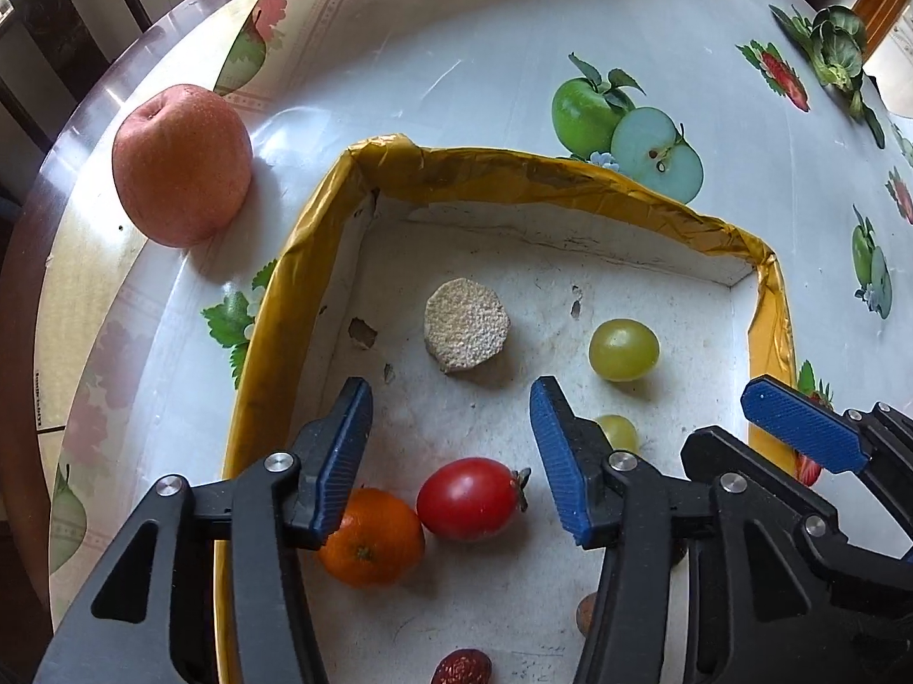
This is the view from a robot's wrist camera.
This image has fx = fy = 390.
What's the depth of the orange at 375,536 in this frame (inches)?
Estimated at 3.8 in.
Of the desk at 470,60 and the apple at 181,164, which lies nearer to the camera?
The apple is in front.
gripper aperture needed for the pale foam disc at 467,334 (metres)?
The pale foam disc at 467,334: about 0.030 m.
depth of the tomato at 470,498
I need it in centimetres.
Roughly 10.5 cm.
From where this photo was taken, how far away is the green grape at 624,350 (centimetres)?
Around 13.1 cm.
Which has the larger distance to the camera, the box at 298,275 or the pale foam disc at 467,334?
The pale foam disc sits farther back.
